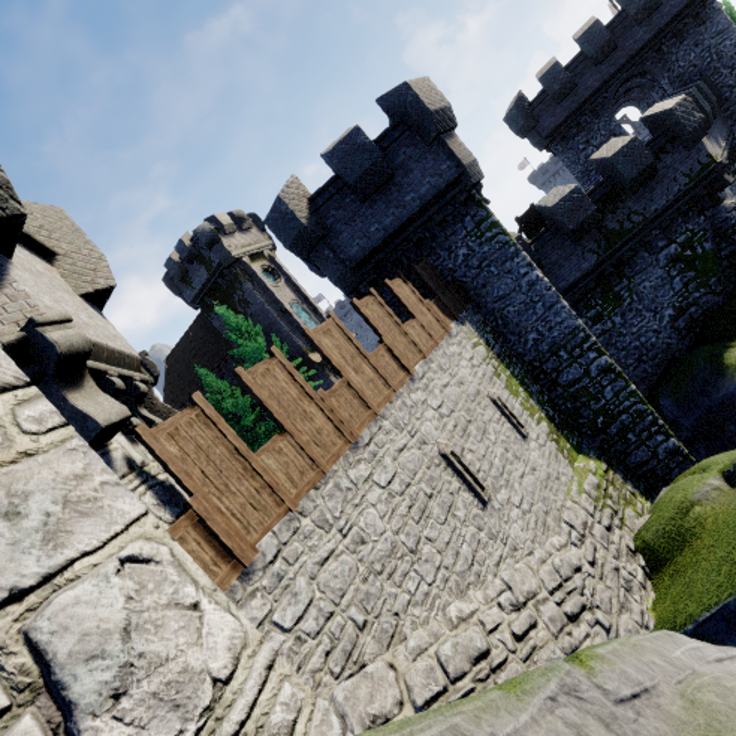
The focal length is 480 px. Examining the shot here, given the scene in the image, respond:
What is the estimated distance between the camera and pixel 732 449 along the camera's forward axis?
1714 centimetres

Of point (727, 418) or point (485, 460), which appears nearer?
point (485, 460)

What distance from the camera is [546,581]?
9671mm

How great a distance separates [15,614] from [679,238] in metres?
24.8

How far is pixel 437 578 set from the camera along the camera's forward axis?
8.12 meters

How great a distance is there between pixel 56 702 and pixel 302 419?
22.4 feet

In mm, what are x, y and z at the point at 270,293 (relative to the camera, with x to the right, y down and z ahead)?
(-8129, -6169, 40475)

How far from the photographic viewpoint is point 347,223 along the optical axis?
50.8ft

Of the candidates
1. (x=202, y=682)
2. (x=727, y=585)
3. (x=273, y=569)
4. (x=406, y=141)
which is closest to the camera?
(x=202, y=682)

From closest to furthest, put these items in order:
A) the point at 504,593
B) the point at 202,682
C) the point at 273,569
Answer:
the point at 202,682
the point at 273,569
the point at 504,593

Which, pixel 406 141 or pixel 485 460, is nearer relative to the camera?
pixel 485 460

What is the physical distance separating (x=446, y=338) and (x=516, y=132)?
22.8m

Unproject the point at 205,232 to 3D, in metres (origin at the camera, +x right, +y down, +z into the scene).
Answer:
(-12.78, -10.69, 38.54)

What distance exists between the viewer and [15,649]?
4.14ft

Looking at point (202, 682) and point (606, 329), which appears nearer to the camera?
point (202, 682)

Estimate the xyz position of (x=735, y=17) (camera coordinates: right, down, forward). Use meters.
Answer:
(28.40, -27.07, 36.16)

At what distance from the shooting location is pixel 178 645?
1551 mm

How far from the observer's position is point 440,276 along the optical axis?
15.2m

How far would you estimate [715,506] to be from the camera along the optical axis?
40.1ft

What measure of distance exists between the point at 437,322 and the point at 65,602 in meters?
12.5

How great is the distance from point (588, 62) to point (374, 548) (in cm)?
3041

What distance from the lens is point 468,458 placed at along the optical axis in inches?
422

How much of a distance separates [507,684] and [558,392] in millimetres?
12424
